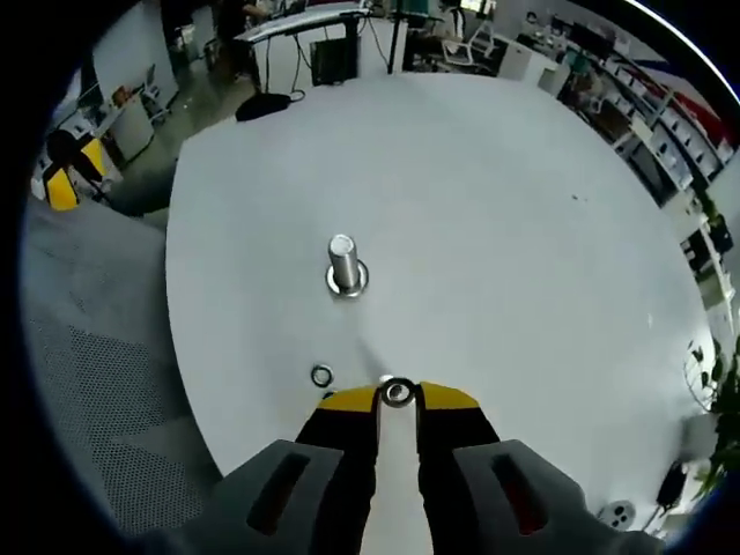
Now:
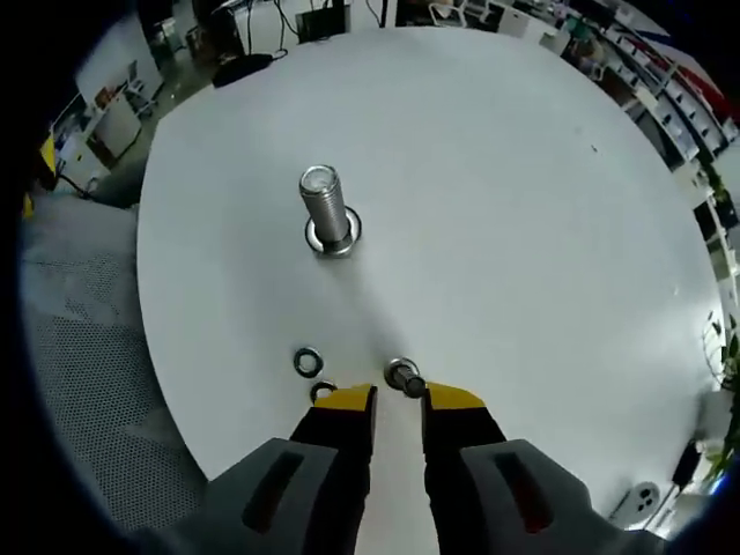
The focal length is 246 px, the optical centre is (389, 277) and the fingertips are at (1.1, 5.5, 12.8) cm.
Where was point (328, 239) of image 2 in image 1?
[344, 285]
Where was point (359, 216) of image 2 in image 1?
[366, 267]
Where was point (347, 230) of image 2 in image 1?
[357, 278]
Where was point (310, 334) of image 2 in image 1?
[325, 354]
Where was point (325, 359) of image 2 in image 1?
[335, 374]
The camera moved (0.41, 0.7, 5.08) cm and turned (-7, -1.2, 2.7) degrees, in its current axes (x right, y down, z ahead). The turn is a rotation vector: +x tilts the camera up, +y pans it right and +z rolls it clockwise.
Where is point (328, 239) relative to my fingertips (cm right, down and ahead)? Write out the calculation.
Match in image 1: (344, 285)
Lens distortion: small
With the camera's turn undone = (344, 285) rotated by (7, 1.2, -2.7) degrees = (349, 257)
Disparity in x = 349 − 328 = 21 px
Pixels from centre = 349 − 389 = -40 px
Depth = (focal length × move right − pixels from centre × move ahead) / disparity = (246 × 0.41 − (-40) × 5.08) / 21 = (100.86 − (-203.2)) / 21 = 304.06 / 21 = 14.5 cm
Right of the camera = (x − centre x) × depth / focal length = (328 − 389) × 14.5 / 246 = -3.6 cm
Down from the camera = (y − centre y) × depth / focal length = (239 − 277) × 14.5 / 246 = -2.2 cm
Offset = (right, down, depth) − fingertips = (-3.6, -2.2, 14.5) − (1.1, 5.5, 12.8) = (-4.7, -7.7, 1.7) cm
Would closing now pinch that exact spot? no
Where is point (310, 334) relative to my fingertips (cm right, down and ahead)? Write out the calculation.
Match in image 1: (325, 354)
Lens distortion: small
With the camera's turn undone = (325, 354) rotated by (7, 1.2, -2.7) degrees = (335, 324)
Disparity in x = 335 − 310 = 25 px
Pixels from centre = 335 − 389 = -54 px
Depth = (focal length × move right − pixels from centre × move ahead) / disparity = (246 × 0.41 − (-54) × 5.08) / 25 = (100.86 − (-274.32)) / 25 = 375.18 / 25 = 15.0 cm
Right of the camera ≈ -5.1 cm
Down from the camera ≈ 3.7 cm
Offset = (right, down, depth) − fingertips = (-5.1, 3.7, 15.0) − (1.1, 5.5, 12.8) = (-6.2, -1.8, 2.2) cm
Would closing now pinch that exact spot? no
